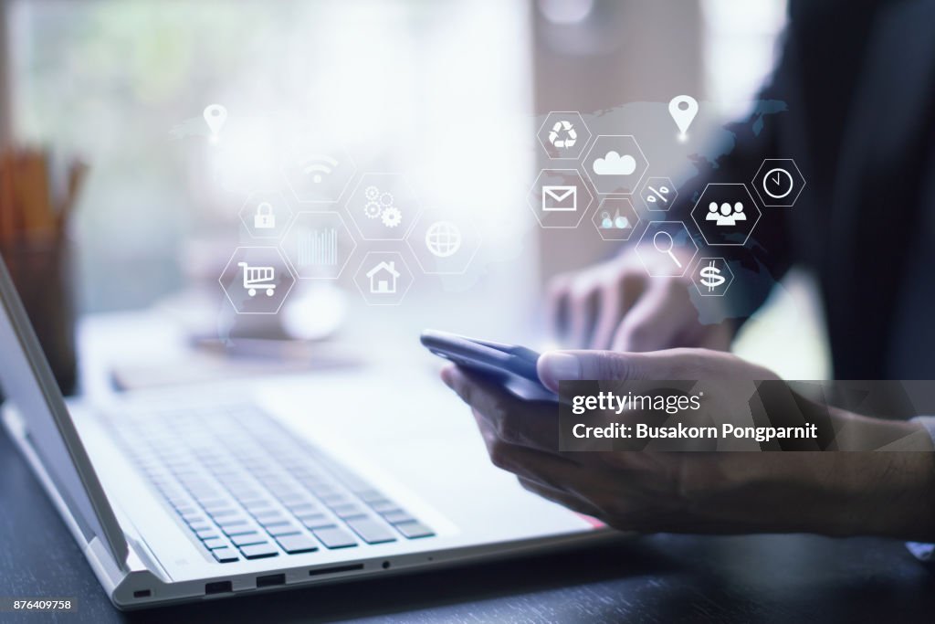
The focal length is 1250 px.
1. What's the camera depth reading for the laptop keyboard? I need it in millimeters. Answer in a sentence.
By my estimate, the laptop keyboard is 704 mm from the camera.
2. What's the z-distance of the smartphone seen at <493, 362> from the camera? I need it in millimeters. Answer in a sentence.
Measured from the camera, the smartphone seen at <493, 362> is 581 mm away.
